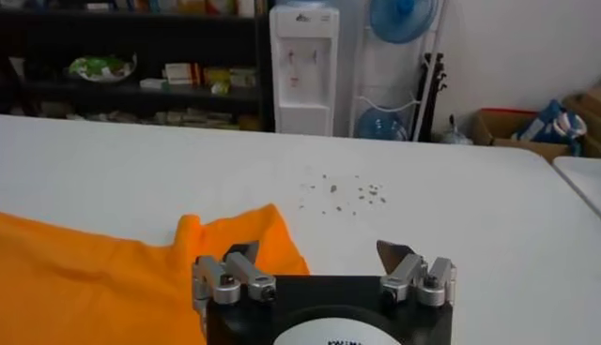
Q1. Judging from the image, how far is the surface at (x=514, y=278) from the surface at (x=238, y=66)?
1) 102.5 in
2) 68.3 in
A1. 2)

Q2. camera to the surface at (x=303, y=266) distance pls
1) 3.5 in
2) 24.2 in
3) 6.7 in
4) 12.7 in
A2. 4)

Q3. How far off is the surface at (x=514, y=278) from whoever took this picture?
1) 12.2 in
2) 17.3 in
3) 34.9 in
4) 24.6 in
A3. 1)

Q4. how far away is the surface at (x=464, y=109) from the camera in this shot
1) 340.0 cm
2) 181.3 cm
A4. 2)

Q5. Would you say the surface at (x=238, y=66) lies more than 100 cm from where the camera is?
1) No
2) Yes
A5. 2)

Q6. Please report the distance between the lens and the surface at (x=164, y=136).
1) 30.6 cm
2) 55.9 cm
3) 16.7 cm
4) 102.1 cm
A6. 2)

